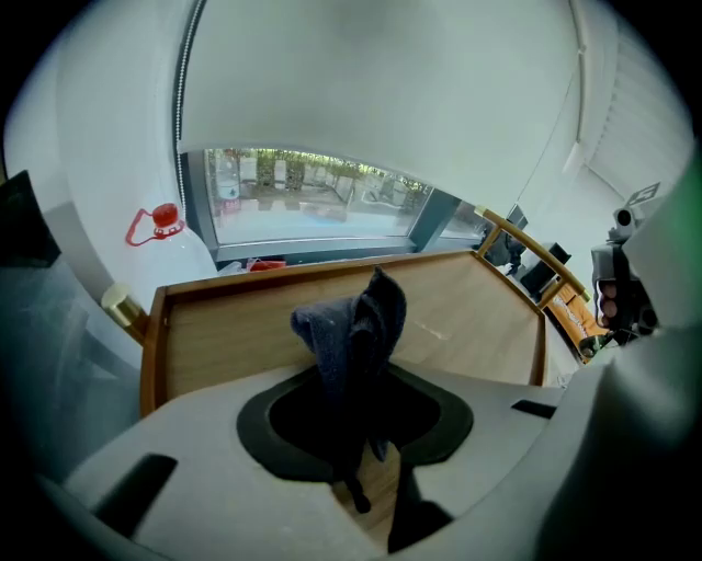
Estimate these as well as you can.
Please determine how far apart the spot at x=378, y=222 and the spot at x=321, y=201 are. I need it in cm. Roughly is fine. Number only. 30
Which is the far one, the spot at x=378, y=222 or the spot at x=321, y=201? spot at x=378, y=222
please estimate depth for the spot at x=241, y=320
I need it in cm. Roughly is fine. Number only. 12
Compare the depth of the spot at x=443, y=365 and the spot at x=452, y=149; which is closer to the camera? spot at x=443, y=365
From the camera, how far is the spot at x=268, y=268 (cm)? Roughly is fine. Number only. 50
